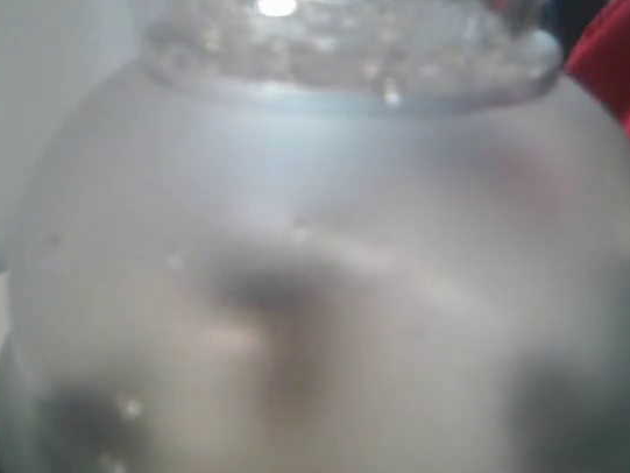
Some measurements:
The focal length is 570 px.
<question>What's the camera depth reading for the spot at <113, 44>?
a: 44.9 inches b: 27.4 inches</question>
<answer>b</answer>
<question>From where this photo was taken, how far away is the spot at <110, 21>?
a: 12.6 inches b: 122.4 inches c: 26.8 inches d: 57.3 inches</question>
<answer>c</answer>
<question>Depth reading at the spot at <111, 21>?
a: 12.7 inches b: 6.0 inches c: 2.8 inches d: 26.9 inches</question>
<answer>d</answer>
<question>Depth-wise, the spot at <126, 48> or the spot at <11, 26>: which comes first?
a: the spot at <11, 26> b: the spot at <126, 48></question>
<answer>a</answer>
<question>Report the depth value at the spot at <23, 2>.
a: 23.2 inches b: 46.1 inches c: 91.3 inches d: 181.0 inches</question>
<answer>a</answer>
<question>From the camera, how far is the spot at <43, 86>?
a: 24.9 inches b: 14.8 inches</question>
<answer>a</answer>
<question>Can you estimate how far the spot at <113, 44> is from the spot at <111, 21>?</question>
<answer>1.0 inches</answer>
